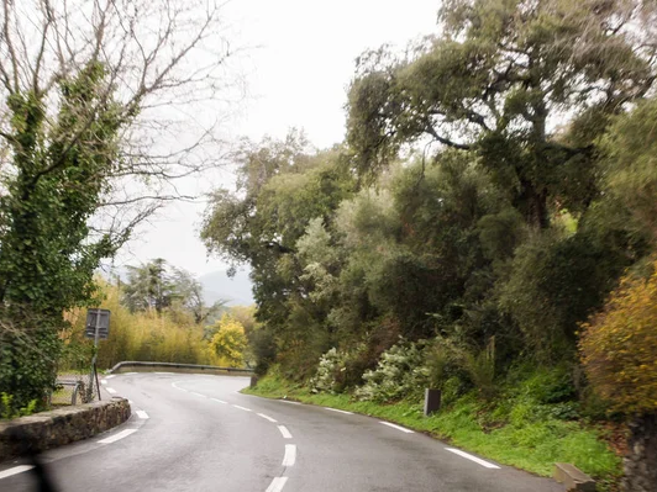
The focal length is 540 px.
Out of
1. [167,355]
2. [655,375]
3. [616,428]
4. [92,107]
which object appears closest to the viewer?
[655,375]

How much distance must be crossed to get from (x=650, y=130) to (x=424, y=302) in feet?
36.0

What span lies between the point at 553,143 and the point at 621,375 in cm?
825

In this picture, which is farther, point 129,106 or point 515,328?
point 515,328

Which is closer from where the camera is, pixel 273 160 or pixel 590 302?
pixel 590 302

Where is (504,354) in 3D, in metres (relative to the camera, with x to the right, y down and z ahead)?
(4.61, 2.85, 14.04)

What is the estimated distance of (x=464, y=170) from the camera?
17.6 m

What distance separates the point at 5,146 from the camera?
32.2 feet

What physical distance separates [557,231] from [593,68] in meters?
4.20

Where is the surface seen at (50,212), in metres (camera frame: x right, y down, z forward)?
(-5.18, -0.62, 10.04)

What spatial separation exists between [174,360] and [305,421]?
103ft

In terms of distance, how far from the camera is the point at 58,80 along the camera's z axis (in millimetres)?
10228

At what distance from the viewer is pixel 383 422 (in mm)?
13199

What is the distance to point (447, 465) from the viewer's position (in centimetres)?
748

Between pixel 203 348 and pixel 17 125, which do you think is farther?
pixel 203 348

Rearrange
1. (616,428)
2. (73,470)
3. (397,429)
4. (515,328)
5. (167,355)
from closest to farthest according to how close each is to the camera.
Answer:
(73,470)
(616,428)
(397,429)
(515,328)
(167,355)

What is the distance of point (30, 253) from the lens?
9.83 metres

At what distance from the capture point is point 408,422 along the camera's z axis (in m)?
12.8

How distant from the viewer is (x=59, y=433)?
789 centimetres

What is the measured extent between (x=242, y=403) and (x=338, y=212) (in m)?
10.3

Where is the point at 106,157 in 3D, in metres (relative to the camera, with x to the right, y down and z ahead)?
(-4.35, -1.74, 10.59)

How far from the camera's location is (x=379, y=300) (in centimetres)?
1891

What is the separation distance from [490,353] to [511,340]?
1003 mm
